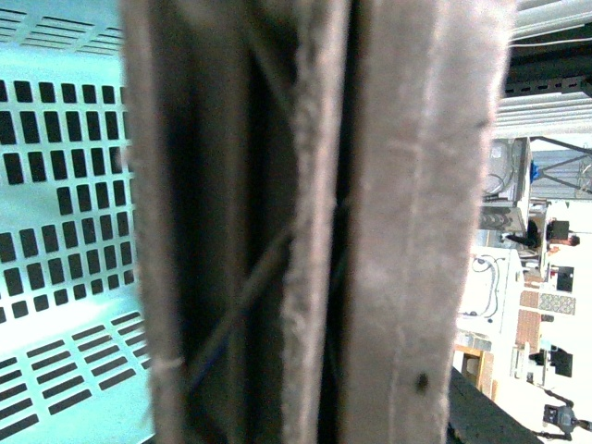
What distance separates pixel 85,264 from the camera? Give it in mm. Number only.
286
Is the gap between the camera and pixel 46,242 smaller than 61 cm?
yes
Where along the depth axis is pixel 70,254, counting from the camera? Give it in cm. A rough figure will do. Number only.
28
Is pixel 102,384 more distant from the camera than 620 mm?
no
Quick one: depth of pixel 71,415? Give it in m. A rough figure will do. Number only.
0.23
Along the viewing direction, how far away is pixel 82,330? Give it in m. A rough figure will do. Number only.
0.29
